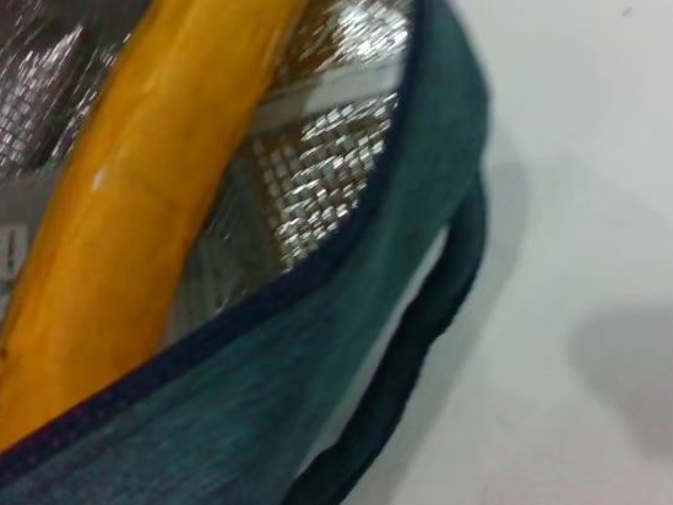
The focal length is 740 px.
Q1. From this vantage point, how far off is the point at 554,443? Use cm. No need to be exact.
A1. 24cm

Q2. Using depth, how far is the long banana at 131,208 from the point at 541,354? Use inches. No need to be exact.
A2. 6in

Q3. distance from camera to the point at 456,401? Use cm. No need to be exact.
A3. 25cm

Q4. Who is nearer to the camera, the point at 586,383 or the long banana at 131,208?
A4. the long banana at 131,208

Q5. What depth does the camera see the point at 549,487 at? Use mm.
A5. 235mm

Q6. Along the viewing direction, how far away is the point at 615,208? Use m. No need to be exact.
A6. 0.27m

